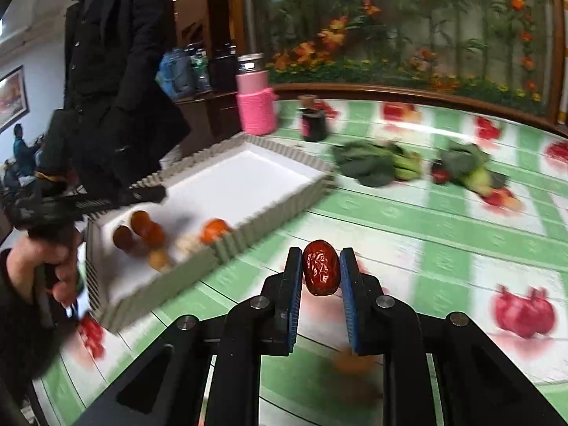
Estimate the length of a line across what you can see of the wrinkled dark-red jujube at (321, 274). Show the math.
True span ≈ 2.9 cm
Edge pixels: (320, 239), (322, 296)
Apparent span = √((322 - 320)² + (296 - 239)²) = 57 px
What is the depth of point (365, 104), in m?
0.511
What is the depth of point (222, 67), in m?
1.240
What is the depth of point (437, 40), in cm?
92.2
